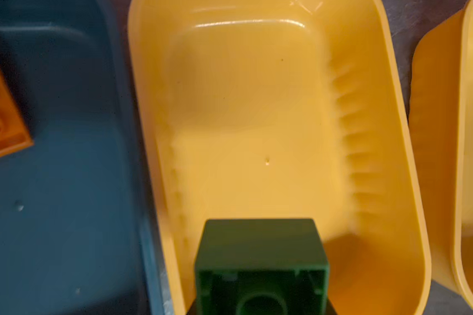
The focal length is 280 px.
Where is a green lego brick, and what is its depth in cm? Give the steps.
Pixel: (260, 260)
Endpoints: (197, 308), (325, 308)
Apparent size = 325 - 197 = 128 px
Real size ≈ 3.1 cm
Distance = focal length * real size / apparent size = 280 * 3.1 / 128 = 6.8 cm
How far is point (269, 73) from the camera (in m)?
0.230
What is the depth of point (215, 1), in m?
0.195
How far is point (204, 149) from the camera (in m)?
0.210
